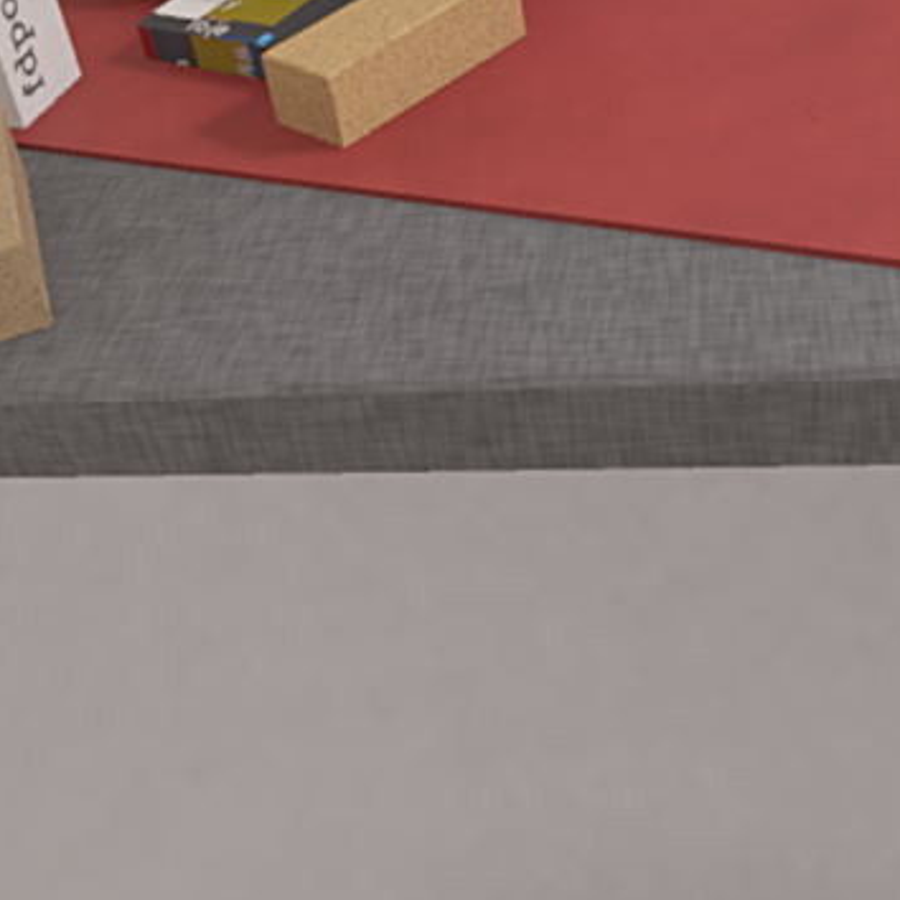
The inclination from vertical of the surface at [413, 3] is 90°.
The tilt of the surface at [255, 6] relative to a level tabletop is 0°.
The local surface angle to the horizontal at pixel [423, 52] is 90°.
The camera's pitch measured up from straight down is 50°.
